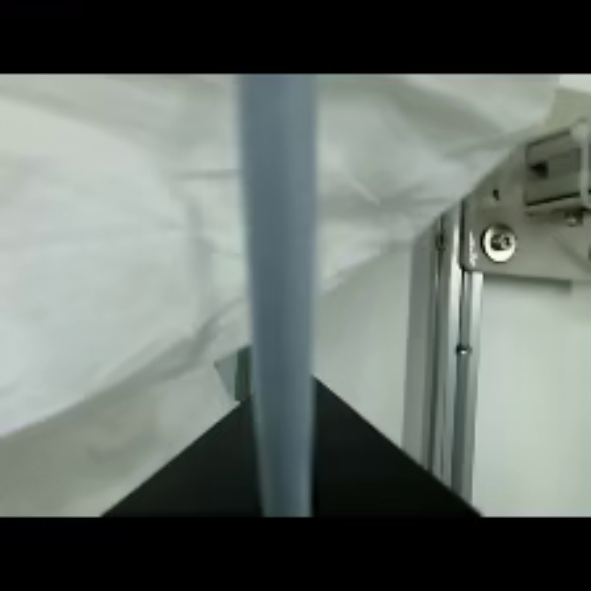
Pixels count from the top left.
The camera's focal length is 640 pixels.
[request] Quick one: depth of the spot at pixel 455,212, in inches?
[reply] About 13.2 in
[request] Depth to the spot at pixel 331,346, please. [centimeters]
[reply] About 31.7 cm
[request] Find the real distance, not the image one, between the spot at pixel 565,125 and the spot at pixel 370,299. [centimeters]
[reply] About 14.4 cm
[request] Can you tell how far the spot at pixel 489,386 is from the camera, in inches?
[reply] About 13.6 in
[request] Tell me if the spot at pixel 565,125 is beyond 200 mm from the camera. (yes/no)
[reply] Yes
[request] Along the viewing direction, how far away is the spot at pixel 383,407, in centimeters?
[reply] About 32.6 cm
